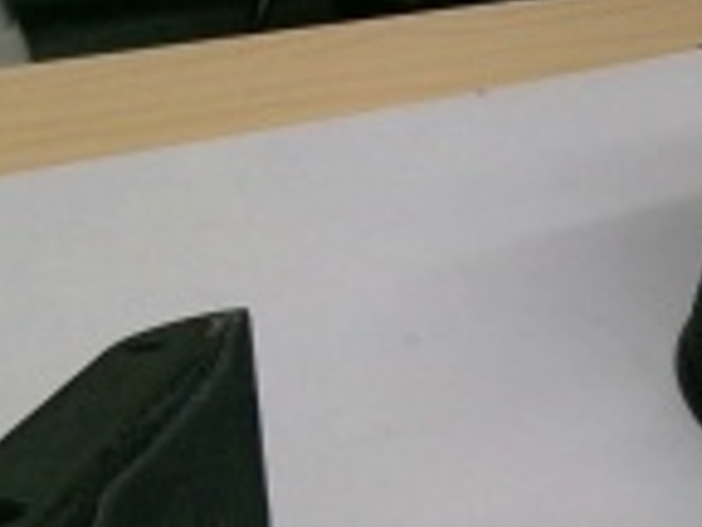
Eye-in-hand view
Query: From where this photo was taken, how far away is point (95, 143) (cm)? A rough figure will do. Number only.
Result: 40
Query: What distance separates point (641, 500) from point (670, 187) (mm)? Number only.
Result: 138
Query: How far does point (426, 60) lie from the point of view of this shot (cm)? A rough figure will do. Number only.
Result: 45
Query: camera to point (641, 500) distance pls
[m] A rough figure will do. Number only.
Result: 0.25
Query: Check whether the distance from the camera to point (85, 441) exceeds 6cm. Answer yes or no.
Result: yes
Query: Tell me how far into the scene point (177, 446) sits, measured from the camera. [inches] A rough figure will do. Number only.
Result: 3
